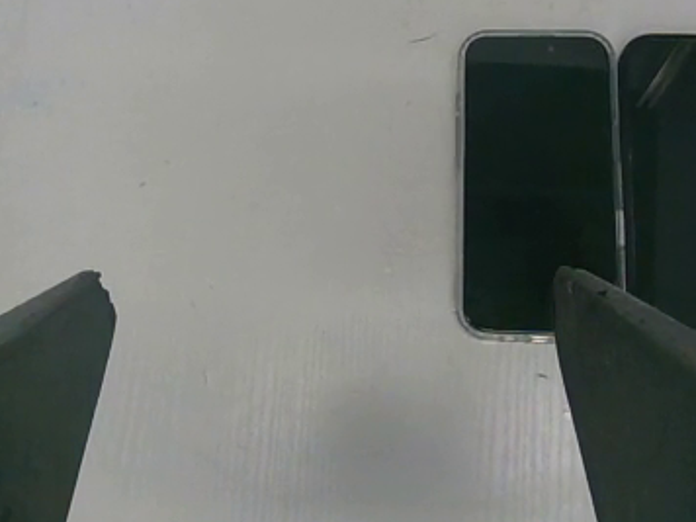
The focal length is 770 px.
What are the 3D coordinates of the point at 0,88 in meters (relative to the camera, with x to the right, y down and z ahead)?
(-0.186, -0.092, 0.398)

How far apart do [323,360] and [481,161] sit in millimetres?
120

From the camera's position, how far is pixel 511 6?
0.382 m

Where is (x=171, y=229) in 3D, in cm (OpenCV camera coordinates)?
(-8.7, -1.6, 37.5)

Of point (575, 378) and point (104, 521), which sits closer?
point (575, 378)

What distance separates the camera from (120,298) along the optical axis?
0.371 metres

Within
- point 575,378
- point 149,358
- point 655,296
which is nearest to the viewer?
point 575,378

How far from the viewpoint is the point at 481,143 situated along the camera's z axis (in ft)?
1.190

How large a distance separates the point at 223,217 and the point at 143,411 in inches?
3.87

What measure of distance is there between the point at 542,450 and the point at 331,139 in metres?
0.174

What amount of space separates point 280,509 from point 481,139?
0.193 metres

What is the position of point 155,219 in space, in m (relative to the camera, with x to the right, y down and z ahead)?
(-0.096, -0.021, 0.377)

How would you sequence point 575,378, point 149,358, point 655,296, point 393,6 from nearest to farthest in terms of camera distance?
point 575,378 → point 655,296 → point 149,358 → point 393,6

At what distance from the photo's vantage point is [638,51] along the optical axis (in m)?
0.364

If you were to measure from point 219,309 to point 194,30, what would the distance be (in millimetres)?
149

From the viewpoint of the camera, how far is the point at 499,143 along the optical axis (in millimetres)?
362

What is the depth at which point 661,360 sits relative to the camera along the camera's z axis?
0.101 m

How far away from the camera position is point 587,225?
0.350 metres

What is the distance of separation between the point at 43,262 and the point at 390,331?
0.174 m

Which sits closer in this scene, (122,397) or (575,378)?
(575,378)

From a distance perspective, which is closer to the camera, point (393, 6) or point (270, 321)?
point (270, 321)

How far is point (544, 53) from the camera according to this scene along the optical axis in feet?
1.205

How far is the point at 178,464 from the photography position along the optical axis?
0.354 metres
